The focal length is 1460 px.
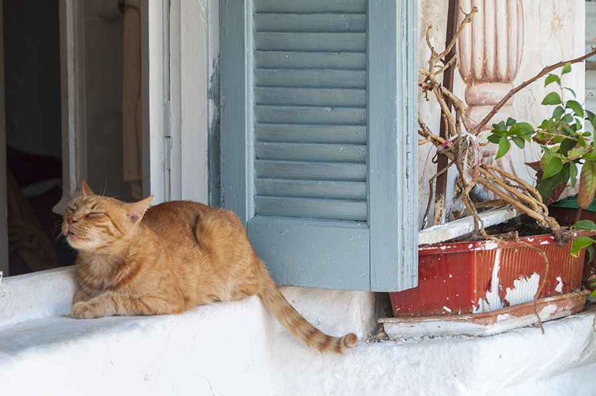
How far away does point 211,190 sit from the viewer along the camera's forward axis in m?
5.91

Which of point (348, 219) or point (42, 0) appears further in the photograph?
point (42, 0)

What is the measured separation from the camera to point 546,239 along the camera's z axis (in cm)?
619

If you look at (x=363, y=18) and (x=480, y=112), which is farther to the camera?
(x=480, y=112)

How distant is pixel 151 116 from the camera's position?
584 centimetres

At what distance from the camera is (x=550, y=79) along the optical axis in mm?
6023

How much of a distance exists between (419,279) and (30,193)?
13.6 feet

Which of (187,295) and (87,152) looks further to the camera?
(87,152)

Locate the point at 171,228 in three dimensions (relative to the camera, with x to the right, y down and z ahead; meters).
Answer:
(-0.46, 0.11, 5.34)

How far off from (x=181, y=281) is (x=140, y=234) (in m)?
0.22

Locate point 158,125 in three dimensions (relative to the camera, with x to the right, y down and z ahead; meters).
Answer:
(-0.56, -0.29, 5.89)

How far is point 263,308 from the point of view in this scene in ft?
18.7

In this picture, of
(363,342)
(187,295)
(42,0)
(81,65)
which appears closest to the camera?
(187,295)

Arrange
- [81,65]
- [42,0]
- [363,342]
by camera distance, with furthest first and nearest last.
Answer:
[42,0] > [81,65] > [363,342]

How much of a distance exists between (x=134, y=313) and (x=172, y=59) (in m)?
1.45

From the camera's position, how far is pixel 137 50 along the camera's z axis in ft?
25.9

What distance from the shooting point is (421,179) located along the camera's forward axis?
680cm

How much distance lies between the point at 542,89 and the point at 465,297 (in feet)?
11.0

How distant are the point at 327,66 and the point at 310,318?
116 cm

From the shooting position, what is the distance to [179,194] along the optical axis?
19.6 ft

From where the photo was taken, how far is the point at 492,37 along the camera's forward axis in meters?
7.78

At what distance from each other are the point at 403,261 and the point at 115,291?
1.14 meters

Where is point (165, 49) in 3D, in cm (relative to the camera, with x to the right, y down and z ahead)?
(-54, -60, 588)
